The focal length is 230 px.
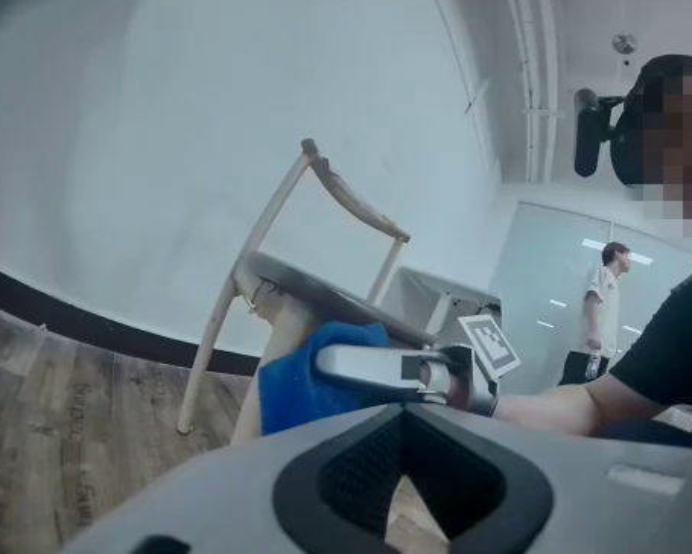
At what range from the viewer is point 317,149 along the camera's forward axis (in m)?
0.47

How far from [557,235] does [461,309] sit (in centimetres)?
177.9

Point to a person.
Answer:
[603, 306]

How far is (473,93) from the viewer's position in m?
1.37

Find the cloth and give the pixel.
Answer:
(304, 375)

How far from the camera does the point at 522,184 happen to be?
2153mm

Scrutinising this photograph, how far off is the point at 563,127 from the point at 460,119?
1.94 m

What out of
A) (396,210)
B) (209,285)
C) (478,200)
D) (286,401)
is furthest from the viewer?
(478,200)

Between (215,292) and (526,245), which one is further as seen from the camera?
(526,245)

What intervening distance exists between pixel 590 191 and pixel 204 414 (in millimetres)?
3601

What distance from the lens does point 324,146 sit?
31.98 inches

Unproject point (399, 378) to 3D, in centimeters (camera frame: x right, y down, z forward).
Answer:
(3.9, 7.8, 16.2)

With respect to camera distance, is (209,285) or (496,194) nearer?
(209,285)

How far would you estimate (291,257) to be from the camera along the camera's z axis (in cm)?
86.0

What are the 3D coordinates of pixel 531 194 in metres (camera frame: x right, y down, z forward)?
(2.093, -1.037, 2.061)

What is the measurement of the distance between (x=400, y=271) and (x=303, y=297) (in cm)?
120.8

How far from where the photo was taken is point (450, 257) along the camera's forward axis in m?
1.75

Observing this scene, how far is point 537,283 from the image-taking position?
1.74 meters

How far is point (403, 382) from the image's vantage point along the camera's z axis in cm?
16.1

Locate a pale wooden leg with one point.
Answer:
(253, 393)
